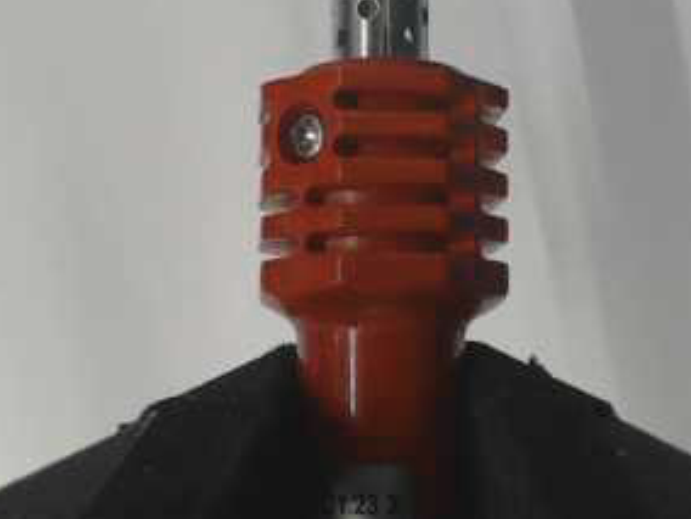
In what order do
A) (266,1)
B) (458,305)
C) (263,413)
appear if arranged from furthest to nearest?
(266,1) > (458,305) > (263,413)

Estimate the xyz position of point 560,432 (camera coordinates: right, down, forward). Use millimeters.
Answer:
(16, 13, 115)

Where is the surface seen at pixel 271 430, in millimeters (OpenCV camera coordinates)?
(-6, 14, 129)

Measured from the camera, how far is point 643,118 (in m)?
0.205

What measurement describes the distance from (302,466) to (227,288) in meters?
0.062

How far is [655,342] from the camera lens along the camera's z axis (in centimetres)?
20.7

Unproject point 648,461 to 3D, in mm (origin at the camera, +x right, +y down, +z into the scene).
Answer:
(21, 14, 106)

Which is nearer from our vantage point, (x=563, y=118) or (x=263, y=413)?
(x=263, y=413)

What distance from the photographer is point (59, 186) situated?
0.206 meters

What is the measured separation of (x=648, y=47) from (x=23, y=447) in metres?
0.097

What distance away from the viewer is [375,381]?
0.146 metres

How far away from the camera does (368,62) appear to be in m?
0.148

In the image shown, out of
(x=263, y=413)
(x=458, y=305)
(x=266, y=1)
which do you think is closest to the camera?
(x=263, y=413)

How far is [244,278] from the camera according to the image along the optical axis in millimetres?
207

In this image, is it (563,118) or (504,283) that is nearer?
(504,283)

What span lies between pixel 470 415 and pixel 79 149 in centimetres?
8.5

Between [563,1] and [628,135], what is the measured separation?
1.9cm

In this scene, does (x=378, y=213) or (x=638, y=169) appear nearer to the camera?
(x=378, y=213)

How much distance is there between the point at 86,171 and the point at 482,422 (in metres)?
0.093

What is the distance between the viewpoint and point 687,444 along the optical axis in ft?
0.685

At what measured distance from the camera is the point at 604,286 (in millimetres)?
207

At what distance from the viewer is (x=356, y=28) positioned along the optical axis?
155mm
